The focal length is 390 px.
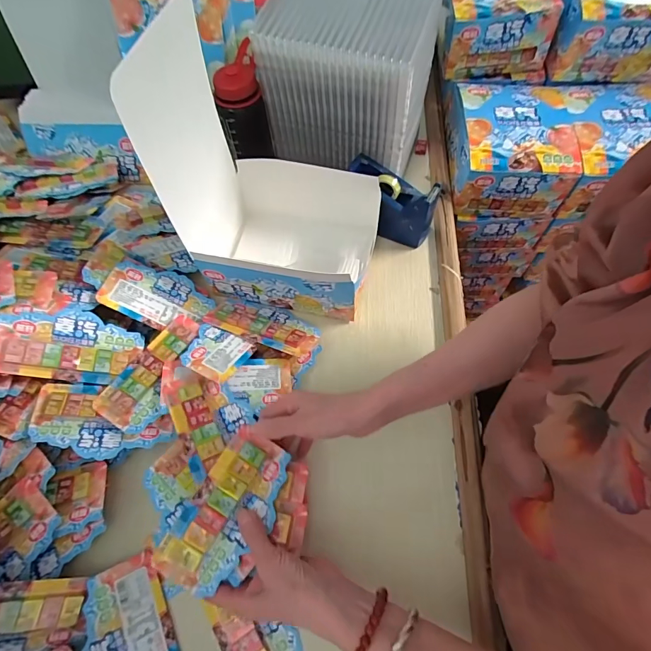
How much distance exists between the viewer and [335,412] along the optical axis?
0.371 meters

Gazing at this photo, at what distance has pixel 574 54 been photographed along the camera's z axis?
591 mm

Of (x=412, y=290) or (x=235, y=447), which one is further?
(x=412, y=290)

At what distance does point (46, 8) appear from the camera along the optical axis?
1.825ft

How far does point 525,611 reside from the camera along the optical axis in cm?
28.2

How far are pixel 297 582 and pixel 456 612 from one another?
0.167 m

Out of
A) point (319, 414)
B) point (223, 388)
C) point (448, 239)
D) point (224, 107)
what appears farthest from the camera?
point (448, 239)

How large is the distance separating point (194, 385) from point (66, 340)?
155 millimetres

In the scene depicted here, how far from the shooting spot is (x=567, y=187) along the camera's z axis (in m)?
0.564

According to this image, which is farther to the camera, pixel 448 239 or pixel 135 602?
pixel 448 239

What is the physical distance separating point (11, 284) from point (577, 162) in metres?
0.728

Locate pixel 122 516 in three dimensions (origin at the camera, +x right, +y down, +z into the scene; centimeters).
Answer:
(-23.2, 21.7, 43.9)

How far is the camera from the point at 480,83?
63.1cm

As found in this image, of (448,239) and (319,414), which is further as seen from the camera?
(448,239)

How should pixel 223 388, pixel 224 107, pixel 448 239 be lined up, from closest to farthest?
pixel 223 388 < pixel 224 107 < pixel 448 239

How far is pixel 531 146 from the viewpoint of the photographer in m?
0.555

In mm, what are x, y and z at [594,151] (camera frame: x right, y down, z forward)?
(370, -240, 554)

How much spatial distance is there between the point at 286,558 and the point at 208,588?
3.15 inches

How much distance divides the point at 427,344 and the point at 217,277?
28.1 centimetres

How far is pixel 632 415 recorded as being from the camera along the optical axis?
19.9 centimetres

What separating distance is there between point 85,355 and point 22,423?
93 millimetres

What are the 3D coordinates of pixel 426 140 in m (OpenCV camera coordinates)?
(0.165, -0.305, 0.654)

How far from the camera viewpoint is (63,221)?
0.541 m
